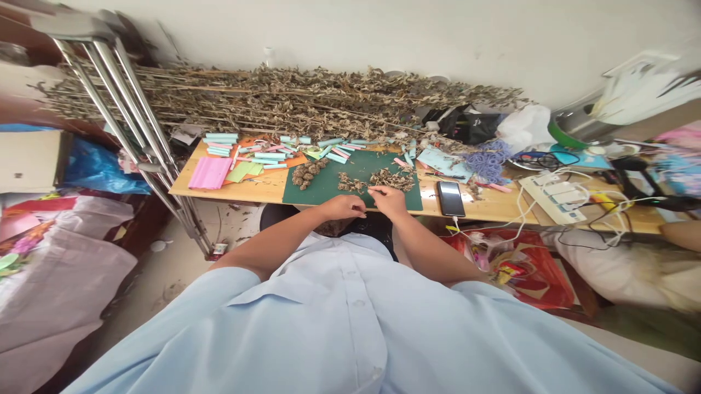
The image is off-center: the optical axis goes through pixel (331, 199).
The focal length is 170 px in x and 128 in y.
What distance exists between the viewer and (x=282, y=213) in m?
0.675

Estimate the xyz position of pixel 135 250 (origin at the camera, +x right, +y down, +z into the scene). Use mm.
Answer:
(-1113, 384, 989)

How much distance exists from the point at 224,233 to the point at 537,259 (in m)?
1.783

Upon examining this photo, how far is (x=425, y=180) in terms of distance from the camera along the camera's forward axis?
0.617 metres

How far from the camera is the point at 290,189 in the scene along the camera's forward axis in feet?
1.795

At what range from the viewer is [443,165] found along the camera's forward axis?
0.629 metres

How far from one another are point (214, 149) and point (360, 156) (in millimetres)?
504

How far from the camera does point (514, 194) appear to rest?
25.21 inches

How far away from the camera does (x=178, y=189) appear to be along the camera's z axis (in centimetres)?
52.4

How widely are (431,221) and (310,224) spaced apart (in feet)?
3.911

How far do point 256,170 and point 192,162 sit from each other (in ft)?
0.705

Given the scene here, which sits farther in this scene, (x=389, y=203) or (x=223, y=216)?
(x=223, y=216)

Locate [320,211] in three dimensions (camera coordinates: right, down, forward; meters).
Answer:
(-0.025, 0.044, 0.446)

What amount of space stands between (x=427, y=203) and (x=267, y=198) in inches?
20.35

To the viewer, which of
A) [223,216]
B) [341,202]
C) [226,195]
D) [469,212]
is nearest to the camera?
[341,202]

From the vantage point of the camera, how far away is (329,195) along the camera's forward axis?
1.790ft

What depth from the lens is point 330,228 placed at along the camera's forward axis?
3.952ft

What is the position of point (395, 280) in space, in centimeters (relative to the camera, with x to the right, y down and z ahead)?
(9.6, 16.0, 25.8)

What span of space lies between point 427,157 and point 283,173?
0.521 metres

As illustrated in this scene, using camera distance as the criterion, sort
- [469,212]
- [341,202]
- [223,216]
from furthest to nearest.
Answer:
1. [223,216]
2. [469,212]
3. [341,202]

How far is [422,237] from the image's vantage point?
412mm

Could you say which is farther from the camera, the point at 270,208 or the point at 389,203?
the point at 270,208

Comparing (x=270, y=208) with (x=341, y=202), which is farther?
(x=270, y=208)
